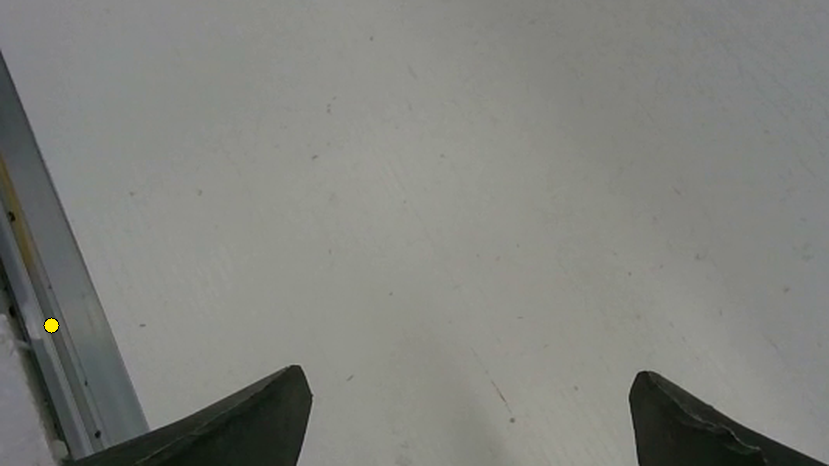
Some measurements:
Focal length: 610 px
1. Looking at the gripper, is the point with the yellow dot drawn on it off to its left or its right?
left
